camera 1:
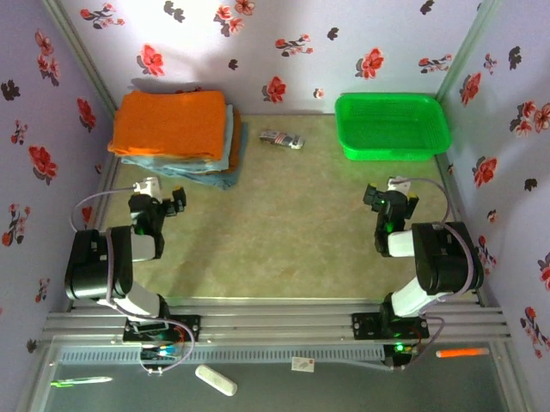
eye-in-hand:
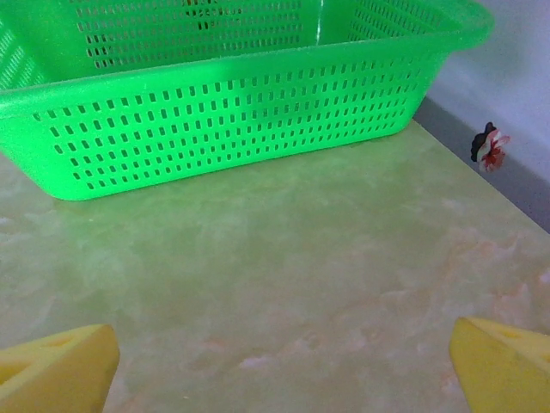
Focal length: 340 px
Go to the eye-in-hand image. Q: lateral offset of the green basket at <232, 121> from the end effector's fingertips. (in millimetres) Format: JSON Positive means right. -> {"right_mm": -31}
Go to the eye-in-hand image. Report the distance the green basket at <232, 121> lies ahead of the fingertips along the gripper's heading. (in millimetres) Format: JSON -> {"estimate_mm": 152}
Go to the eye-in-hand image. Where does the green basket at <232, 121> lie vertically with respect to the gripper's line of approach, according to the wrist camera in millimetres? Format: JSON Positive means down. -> {"down_mm": -32}
